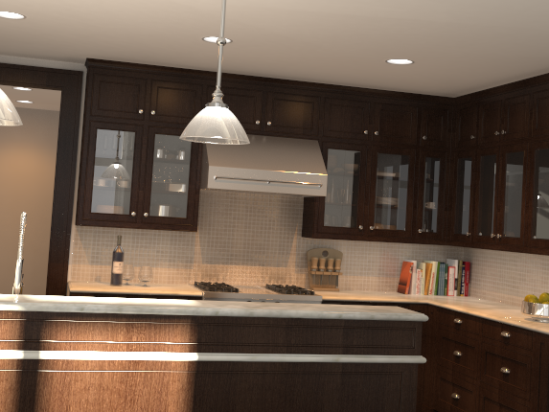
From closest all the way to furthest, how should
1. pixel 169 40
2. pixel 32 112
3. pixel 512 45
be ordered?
pixel 512 45, pixel 169 40, pixel 32 112

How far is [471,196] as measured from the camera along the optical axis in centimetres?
675

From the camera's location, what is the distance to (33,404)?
3348 mm

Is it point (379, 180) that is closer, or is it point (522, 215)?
point (522, 215)

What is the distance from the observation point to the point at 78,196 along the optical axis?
21.1 feet

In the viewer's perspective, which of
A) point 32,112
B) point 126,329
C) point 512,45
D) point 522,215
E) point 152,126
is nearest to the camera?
point 126,329

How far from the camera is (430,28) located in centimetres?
468

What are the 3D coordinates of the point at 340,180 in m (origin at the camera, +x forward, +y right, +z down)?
(6.86, 0.54, -0.21)

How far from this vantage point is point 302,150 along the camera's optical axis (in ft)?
21.8

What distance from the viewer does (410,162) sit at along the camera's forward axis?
7017 mm

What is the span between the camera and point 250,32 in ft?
16.6

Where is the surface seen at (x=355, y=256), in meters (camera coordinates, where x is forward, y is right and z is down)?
(7.20, 0.69, 0.43)

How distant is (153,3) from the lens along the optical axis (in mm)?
4520

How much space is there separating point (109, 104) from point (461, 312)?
3.04 meters

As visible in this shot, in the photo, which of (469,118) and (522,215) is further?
(469,118)

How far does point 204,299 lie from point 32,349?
9.51ft

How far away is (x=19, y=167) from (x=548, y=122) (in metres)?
6.35

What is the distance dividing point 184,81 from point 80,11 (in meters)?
1.74

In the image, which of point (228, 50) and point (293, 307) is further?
point (228, 50)

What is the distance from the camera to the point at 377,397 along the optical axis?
3.72 metres

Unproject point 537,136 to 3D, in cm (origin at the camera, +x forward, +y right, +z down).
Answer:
(589, 185, -49)

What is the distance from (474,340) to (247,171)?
2.05m

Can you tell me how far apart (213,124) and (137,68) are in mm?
2934
